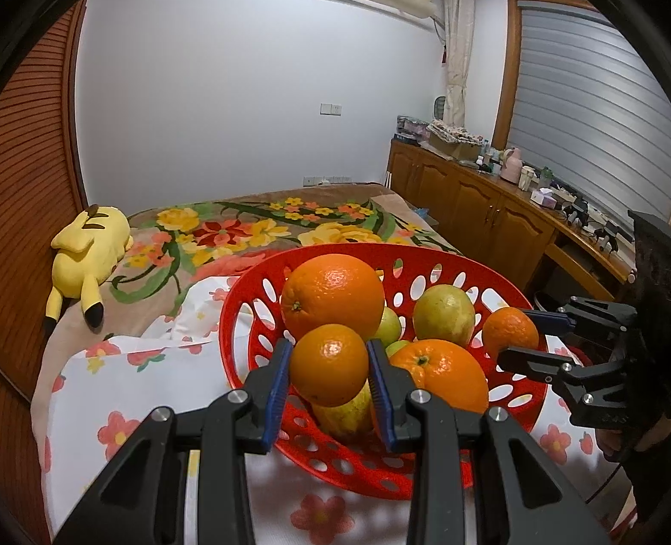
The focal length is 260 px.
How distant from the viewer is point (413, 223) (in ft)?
3.867

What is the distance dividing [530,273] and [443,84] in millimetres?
1772

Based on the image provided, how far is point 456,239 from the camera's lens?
1625 mm

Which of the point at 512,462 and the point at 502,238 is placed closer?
the point at 512,462

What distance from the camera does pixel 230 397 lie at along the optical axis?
0.240 ft

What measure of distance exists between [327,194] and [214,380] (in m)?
1.200

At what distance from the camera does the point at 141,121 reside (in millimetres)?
1173

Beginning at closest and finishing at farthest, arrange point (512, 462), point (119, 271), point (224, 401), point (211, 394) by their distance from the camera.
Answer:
point (512, 462) < point (224, 401) < point (211, 394) < point (119, 271)

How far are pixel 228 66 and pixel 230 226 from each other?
1.230 m

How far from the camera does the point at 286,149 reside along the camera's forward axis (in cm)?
177.6

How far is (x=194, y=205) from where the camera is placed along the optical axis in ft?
3.520

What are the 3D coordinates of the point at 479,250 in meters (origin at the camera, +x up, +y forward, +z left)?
(0.140, 1.455, -0.892)

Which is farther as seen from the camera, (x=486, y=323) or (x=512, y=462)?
(x=486, y=323)

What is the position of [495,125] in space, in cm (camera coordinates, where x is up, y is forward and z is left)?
(109.3, 145.0, -118.0)

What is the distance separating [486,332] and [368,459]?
0.118 metres

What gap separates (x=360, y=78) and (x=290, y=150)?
805 millimetres

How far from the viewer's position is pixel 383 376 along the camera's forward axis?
8.7cm

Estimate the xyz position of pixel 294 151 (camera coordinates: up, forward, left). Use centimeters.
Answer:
(91.0, 181.7, 30.4)

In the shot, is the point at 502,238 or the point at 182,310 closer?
the point at 182,310

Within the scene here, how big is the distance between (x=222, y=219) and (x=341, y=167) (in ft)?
4.332

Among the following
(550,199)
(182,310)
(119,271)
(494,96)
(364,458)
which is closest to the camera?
(364,458)

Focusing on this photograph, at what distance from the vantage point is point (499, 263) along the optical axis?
4.335ft

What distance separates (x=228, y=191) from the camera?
5.877ft
